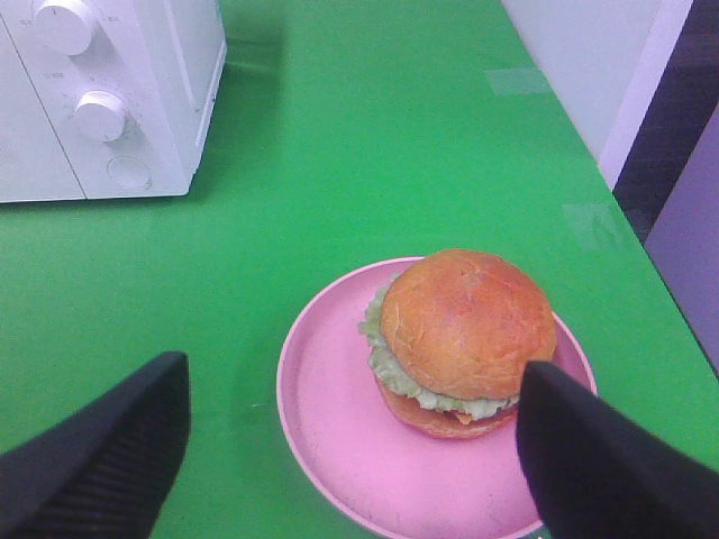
Relative to the camera, the spot at 209,421 sits at a depth of 0.380 m.
In this image, the depth of the spot at 424,312 is roughly 0.325 m.
Along the camera's viewing axis, the spot at 625,495 is 0.081 m out.
Between the spot at 364,17 and the spot at 179,30, the one closer to the camera is the spot at 179,30.
The photo places the spot at 145,25 at a depth of 0.414 m.
The spot at 490,38 sits 0.739 m from the camera.
distance from the spot at 179,30 to the spot at 364,17 is roughly 0.366 m
